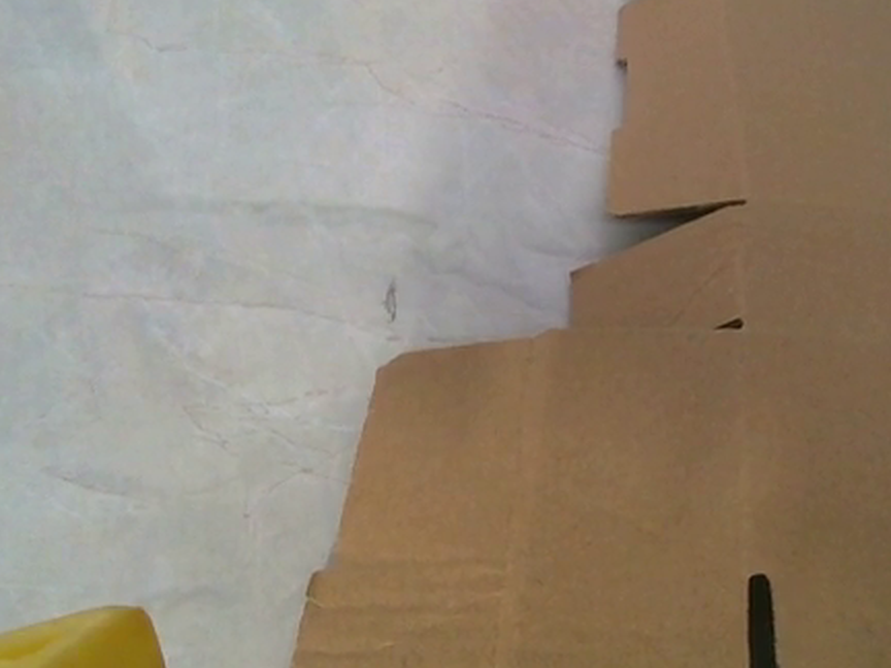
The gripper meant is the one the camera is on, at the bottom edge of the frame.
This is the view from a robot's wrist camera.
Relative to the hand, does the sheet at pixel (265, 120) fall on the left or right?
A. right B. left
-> B
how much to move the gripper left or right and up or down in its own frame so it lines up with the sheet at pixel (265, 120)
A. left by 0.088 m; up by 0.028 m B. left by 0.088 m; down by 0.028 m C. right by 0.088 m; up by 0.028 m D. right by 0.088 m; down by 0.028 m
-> A
